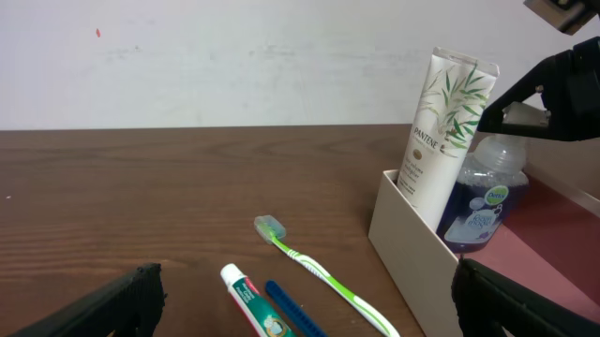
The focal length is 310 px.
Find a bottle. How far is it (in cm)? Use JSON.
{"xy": [492, 183], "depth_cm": 29.2}
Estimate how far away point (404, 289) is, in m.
0.282
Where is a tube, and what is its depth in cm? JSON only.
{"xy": [461, 76], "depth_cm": 22.8}
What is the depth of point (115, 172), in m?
0.448
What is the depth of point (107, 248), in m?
0.321
